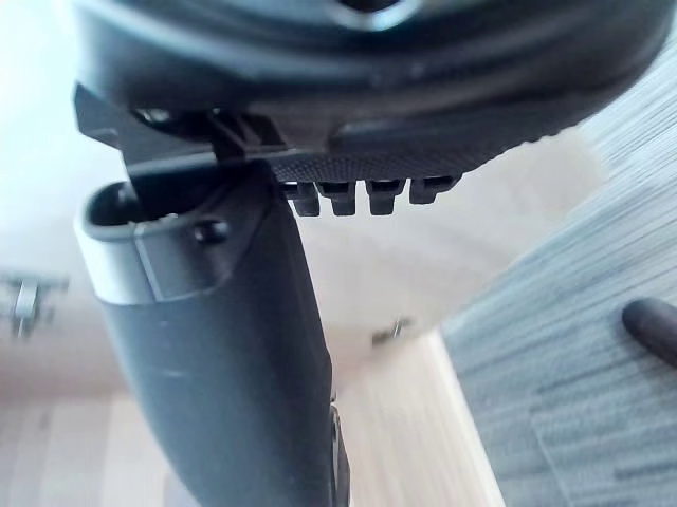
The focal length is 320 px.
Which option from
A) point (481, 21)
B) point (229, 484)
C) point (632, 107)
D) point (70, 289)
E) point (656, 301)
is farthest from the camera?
point (632, 107)

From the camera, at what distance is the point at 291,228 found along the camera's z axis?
2.56 inches

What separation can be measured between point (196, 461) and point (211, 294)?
3.6cm

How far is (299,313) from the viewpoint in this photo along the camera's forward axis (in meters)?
0.07

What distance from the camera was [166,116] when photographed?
0.05m

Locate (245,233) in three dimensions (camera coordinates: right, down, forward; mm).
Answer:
(-16, -4, 53)

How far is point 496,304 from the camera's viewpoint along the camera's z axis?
668mm

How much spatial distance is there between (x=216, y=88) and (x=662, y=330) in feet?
2.15

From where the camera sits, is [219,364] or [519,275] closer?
[219,364]

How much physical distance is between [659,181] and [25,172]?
78.8 centimetres

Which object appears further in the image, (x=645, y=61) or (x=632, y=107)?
(x=632, y=107)

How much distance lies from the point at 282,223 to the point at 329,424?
0.05 meters

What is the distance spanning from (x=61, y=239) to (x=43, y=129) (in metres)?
0.10

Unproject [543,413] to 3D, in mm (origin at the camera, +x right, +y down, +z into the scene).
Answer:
(353, 279, 567)

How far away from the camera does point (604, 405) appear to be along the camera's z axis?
50.6cm

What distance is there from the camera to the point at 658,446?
0.45m

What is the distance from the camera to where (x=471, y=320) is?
0.70 meters

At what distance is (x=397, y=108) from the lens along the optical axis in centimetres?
4.8

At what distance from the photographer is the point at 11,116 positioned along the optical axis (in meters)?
0.20

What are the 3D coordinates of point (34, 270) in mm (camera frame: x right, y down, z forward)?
(-283, 13, 289)

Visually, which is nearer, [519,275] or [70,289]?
[70,289]

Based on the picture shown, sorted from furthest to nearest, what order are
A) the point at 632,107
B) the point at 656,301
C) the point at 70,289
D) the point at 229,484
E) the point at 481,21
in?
1. the point at 632,107
2. the point at 656,301
3. the point at 70,289
4. the point at 229,484
5. the point at 481,21

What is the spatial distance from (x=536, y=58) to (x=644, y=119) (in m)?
0.72
